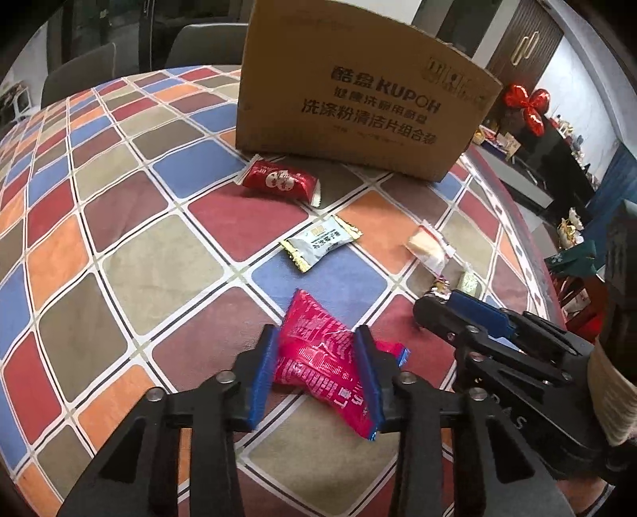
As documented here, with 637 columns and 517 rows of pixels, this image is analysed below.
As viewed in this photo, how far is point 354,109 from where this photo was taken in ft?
0.56

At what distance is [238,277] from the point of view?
5.64 inches

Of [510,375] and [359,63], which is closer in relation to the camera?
[510,375]

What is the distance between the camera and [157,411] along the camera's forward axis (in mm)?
57

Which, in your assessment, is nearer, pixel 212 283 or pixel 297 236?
pixel 212 283

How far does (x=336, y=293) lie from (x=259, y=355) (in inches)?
2.88

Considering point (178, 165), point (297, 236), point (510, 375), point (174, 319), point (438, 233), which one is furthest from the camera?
point (438, 233)

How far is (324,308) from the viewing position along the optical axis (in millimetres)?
147

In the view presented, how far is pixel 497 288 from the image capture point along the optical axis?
198 mm

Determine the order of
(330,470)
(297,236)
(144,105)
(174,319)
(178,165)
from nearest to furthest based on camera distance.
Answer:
1. (330,470)
2. (174,319)
3. (297,236)
4. (178,165)
5. (144,105)

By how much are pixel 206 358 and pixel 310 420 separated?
64 millimetres

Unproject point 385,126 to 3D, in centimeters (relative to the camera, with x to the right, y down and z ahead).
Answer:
(6.2, -12.9, 18.5)

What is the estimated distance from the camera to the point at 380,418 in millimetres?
65

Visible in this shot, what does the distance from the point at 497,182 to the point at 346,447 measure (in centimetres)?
46.7

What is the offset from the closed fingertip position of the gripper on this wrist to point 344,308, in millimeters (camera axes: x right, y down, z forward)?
(18, -11, 20)

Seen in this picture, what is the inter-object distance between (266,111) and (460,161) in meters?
0.34

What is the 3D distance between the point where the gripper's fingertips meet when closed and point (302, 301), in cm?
2.0

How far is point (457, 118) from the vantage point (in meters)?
0.17

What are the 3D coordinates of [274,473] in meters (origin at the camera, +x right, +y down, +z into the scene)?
(-0.021, 0.104, 0.092)

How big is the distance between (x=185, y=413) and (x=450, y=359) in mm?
165

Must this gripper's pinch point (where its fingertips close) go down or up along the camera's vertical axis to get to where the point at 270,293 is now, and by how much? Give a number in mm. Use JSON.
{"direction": "up", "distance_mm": 21}

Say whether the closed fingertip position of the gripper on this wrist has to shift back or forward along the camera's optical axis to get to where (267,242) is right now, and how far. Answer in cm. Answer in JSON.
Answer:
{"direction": "forward", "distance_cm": 3.0}

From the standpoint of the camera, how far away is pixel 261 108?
0.16 m

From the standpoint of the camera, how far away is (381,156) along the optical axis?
21.6 centimetres

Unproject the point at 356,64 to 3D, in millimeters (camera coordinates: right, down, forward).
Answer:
(31, -154, 132)

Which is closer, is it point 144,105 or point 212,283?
point 212,283

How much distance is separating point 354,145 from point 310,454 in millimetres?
239
